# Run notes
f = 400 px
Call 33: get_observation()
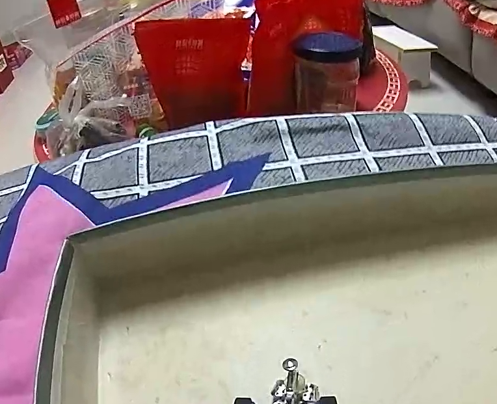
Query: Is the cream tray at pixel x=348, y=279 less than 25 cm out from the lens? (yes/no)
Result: Yes
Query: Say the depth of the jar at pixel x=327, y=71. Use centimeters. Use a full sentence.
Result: Measured from the camera, the jar at pixel x=327, y=71 is 52.7 cm away.
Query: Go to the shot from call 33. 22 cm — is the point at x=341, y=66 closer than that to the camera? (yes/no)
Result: No
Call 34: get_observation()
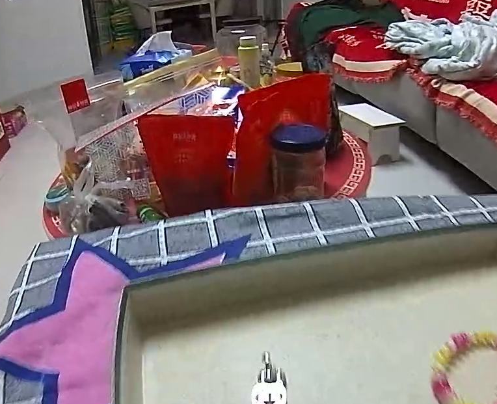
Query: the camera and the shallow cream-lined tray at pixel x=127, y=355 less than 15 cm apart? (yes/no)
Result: No
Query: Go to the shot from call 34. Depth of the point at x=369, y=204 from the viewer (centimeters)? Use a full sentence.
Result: The distance between the lens and the point at x=369, y=204 is 35.3 cm.
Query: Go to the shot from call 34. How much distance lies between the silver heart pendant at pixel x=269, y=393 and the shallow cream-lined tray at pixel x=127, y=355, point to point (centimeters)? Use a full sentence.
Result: distance from the silver heart pendant at pixel x=269, y=393 to the shallow cream-lined tray at pixel x=127, y=355 is roughly 8.4 cm
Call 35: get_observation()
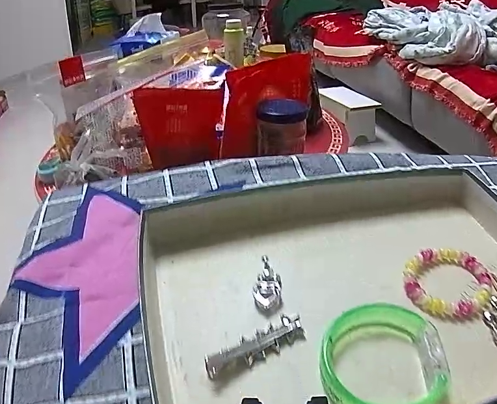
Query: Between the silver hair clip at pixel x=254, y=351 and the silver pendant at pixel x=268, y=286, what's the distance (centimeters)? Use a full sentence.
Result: The Euclidean distance from the silver hair clip at pixel x=254, y=351 to the silver pendant at pixel x=268, y=286 measures 5.3 cm.
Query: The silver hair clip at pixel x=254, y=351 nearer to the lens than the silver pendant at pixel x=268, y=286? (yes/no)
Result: Yes
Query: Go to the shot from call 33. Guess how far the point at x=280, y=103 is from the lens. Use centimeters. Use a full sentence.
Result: The point at x=280, y=103 has a depth from the camera of 56.4 cm.
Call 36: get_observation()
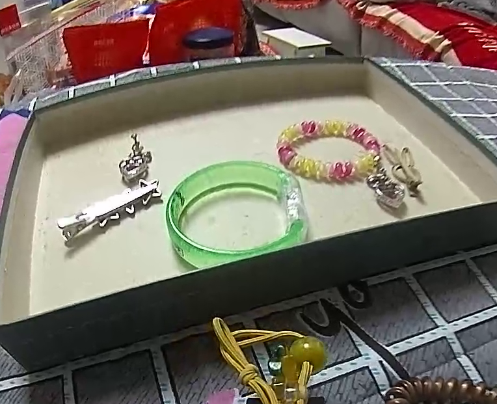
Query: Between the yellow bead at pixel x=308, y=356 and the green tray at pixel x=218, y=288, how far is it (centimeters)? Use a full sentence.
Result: Between the green tray at pixel x=218, y=288 and the yellow bead at pixel x=308, y=356, the distance is 5.0 cm.
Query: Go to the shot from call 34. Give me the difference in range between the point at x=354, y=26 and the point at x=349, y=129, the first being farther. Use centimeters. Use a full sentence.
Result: The camera's distance to the point at x=354, y=26 is greater than its distance to the point at x=349, y=129 by 65.9 cm.
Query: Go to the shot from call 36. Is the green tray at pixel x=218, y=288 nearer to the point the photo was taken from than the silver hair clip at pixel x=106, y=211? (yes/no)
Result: Yes
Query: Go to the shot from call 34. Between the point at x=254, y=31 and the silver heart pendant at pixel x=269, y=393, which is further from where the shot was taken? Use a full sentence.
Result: Of the two, the silver heart pendant at pixel x=269, y=393 and the point at x=254, y=31, the farther is the point at x=254, y=31.
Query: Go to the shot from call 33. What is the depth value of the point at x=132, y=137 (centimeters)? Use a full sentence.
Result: From where the picture was taken, the point at x=132, y=137 is about 61.8 cm away.
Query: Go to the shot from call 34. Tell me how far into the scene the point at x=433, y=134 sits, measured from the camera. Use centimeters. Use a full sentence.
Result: The point at x=433, y=134 appears at a camera distance of 149.2 cm.
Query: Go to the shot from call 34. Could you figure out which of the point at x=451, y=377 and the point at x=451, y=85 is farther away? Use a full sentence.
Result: Of the point at x=451, y=377 and the point at x=451, y=85, the one sitting further away is the point at x=451, y=85.
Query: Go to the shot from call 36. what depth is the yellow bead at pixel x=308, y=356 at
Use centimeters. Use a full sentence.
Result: From where the picture was taken, the yellow bead at pixel x=308, y=356 is about 12.1 cm away.
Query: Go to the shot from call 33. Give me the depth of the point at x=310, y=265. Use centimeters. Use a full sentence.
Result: The distance from the camera to the point at x=310, y=265 is 16.3 cm.
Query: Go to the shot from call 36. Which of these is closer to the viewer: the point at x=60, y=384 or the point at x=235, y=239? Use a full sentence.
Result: Of the point at x=60, y=384 and the point at x=235, y=239, the camera is closer to the point at x=60, y=384.
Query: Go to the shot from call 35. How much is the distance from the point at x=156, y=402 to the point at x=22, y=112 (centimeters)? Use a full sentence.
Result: The point at x=156, y=402 and the point at x=22, y=112 sit about 320.2 cm from each other.
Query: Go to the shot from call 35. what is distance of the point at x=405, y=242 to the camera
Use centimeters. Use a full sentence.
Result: The point at x=405, y=242 is at a depth of 29.9 cm.
